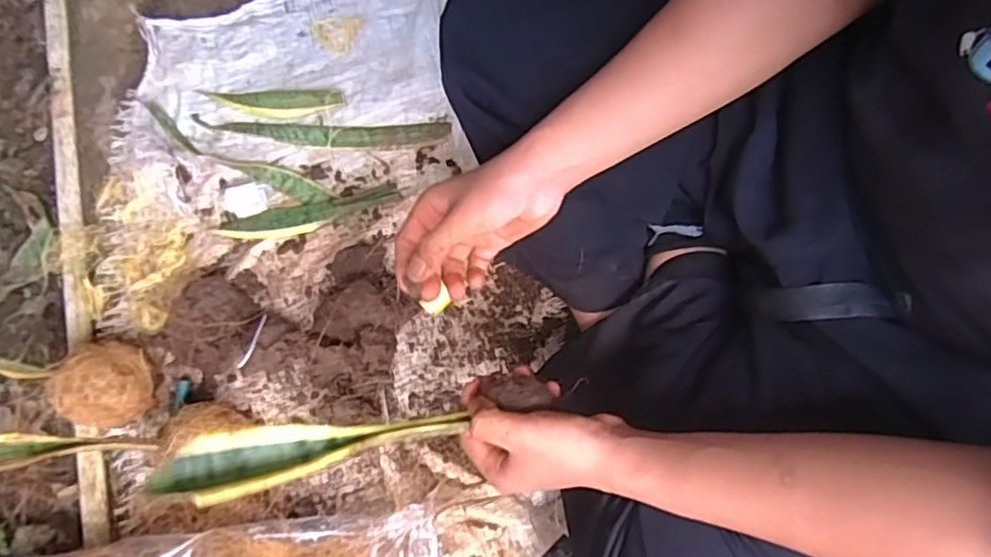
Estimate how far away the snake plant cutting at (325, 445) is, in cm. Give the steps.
Endpoints: (145, 487), (549, 386)
Physical size ≈ 26.8 cm
Size in the image = √((549 - 145)² + (487 - 386)²) = 416 px
Focal length ≈ 640 px
Distance from the camera = focal length × physical size / size in the image = 640 × 26.8 / 416 = 41.2 cm
